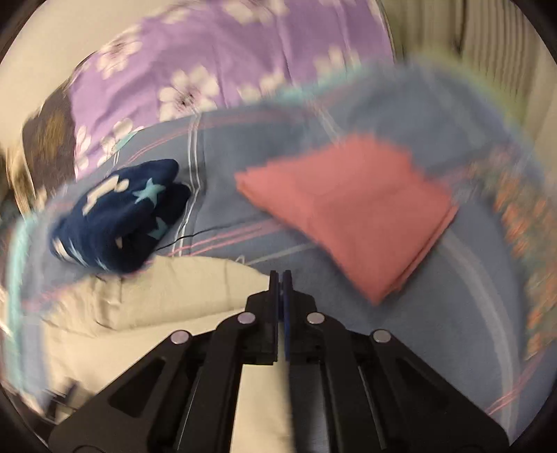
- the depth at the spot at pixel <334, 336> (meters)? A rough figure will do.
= 0.07
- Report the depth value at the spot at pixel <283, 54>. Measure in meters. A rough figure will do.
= 0.60
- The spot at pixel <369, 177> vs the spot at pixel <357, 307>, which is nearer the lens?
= spot at pixel <357, 307>
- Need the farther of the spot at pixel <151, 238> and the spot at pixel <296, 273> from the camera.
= spot at pixel <151, 238>
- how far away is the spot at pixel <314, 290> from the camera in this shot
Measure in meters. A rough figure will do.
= 0.18
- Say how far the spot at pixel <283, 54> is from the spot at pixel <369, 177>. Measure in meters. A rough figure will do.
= 0.67
